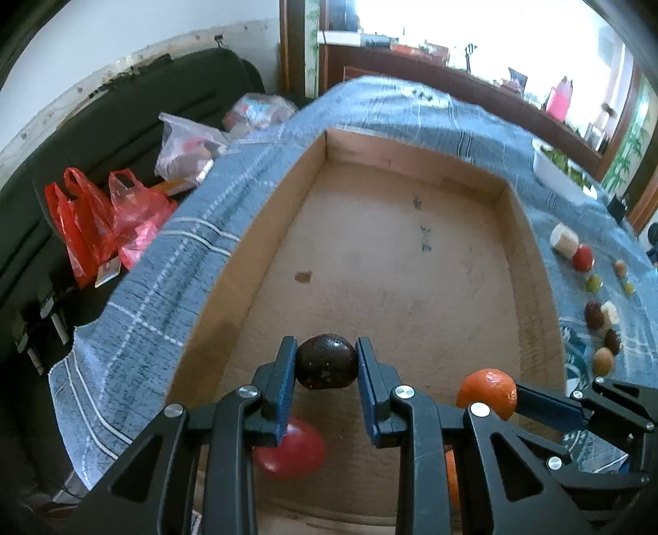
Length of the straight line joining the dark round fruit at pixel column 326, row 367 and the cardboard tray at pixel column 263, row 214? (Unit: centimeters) about 9.7 centimeters
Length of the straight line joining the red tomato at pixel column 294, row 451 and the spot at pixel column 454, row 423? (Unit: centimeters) about 6.2 centimeters
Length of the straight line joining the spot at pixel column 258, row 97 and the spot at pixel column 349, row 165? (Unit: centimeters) about 71.6 centimeters
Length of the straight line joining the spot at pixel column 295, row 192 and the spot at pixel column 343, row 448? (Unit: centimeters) about 17.2 centimeters
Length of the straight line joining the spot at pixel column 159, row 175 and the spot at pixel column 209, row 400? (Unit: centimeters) about 80.8 centimeters
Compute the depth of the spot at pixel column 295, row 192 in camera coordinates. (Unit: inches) about 7.3 inches
